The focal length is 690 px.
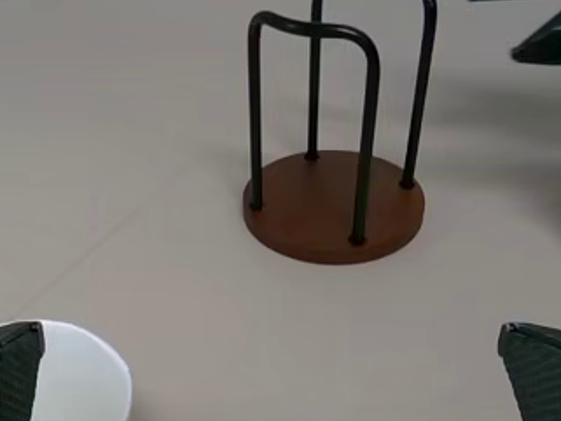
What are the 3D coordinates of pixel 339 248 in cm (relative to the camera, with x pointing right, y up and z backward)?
(3.0, -2.1, -36.8)

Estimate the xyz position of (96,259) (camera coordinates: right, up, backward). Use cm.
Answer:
(-10.2, -2.7, -37.5)

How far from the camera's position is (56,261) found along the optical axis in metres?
0.374

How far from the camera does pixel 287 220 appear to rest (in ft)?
1.275

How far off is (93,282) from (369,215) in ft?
0.509

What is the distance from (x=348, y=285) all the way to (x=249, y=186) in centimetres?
9.4

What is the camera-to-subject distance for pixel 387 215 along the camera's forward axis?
1.282 ft

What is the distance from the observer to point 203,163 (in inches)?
17.93

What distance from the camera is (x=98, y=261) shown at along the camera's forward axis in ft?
1.227

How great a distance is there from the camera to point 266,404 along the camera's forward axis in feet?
0.965

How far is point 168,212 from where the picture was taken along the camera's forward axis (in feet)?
1.348

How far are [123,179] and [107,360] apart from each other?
0.839ft

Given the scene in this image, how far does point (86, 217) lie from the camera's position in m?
0.408

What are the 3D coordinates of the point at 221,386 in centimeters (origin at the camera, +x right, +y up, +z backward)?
(-2.7, -7.9, -30.2)

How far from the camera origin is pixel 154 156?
463mm
